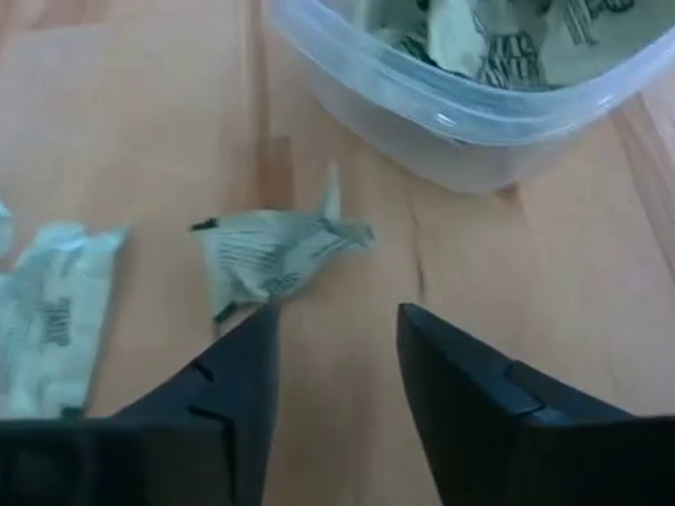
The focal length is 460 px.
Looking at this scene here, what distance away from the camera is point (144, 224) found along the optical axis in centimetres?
13.3

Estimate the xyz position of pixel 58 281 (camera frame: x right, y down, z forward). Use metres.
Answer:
(-0.074, 0.008, 0.115)

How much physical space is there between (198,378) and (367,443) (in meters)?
0.055

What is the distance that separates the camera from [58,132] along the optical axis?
14.8 centimetres

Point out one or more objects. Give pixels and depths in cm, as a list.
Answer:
- crumpled packet [273,253]: 11.7 cm

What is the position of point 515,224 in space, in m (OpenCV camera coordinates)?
(0.048, -0.008, 0.129)

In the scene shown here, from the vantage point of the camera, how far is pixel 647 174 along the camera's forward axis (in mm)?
134

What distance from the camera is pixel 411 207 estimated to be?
0.434 ft

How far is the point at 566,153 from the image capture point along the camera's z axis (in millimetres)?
138

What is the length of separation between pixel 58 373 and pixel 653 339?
0.146m

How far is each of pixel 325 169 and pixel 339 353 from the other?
55mm

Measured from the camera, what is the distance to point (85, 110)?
0.151m

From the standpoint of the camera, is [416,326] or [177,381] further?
[416,326]

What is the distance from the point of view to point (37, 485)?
3.4cm

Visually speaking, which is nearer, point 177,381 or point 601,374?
point 177,381

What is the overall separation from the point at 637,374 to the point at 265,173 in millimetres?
110

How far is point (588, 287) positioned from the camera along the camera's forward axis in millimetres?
121

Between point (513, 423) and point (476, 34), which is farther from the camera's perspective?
point (476, 34)
